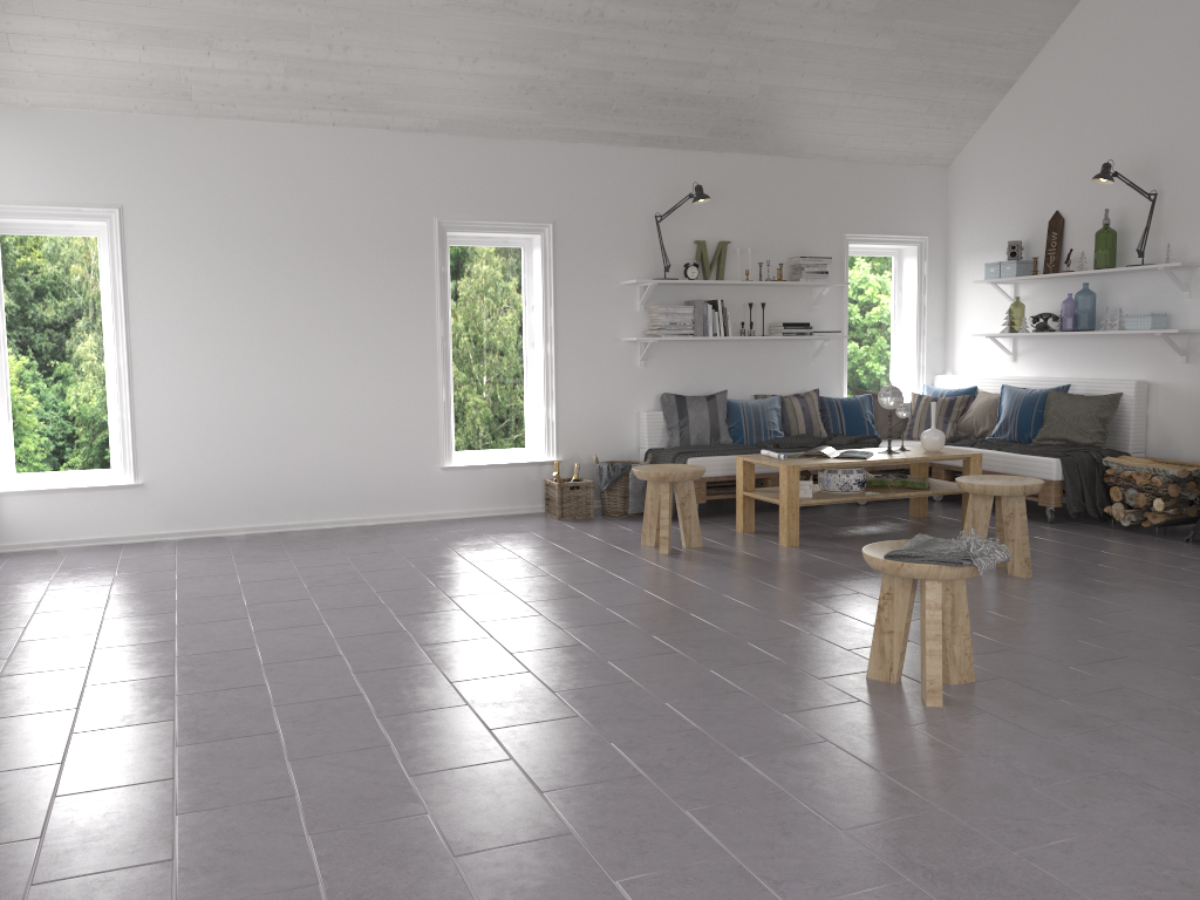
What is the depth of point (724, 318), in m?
7.792
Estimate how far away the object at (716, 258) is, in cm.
784.8
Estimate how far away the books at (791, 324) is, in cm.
805.5
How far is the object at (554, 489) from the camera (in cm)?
736.8
